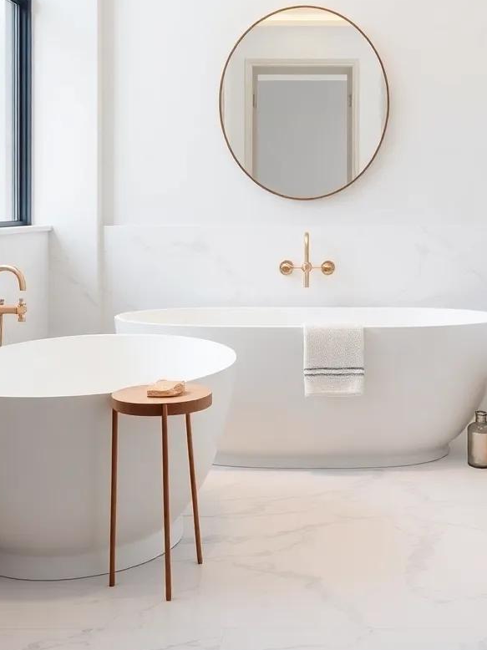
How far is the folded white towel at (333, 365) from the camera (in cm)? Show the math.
Edge pixels: (333, 325), (333, 395)
Actual span ≈ 27.0 cm
Span in the image = 395 - 325 = 70 px
Focal length ≈ 890 px
Distance = focal length * actual span / span in the image = 890 * 27.0 / 70 = 343.3 cm
